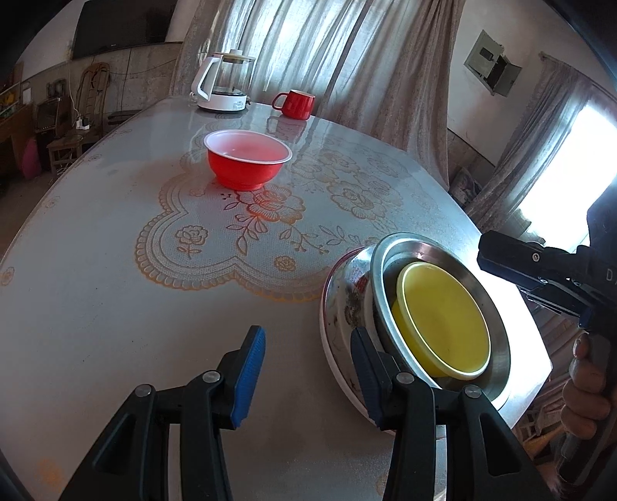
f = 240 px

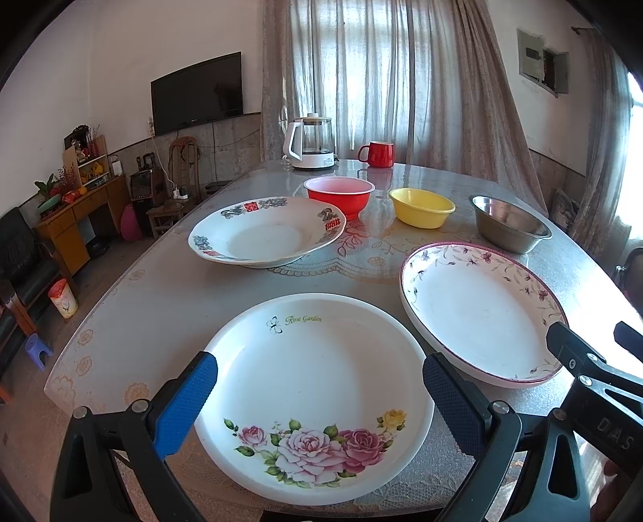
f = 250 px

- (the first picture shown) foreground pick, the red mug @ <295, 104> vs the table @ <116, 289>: the table
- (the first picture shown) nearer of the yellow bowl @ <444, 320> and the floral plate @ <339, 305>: the floral plate
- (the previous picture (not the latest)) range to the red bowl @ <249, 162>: 232 millimetres
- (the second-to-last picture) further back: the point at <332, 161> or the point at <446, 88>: the point at <446, 88>
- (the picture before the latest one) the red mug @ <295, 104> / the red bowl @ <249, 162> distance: 502 millimetres
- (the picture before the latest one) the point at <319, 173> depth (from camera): 392 millimetres
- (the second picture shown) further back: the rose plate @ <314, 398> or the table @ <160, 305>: the table
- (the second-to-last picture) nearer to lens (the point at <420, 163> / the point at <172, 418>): the point at <172, 418>
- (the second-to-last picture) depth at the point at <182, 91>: 1212 millimetres
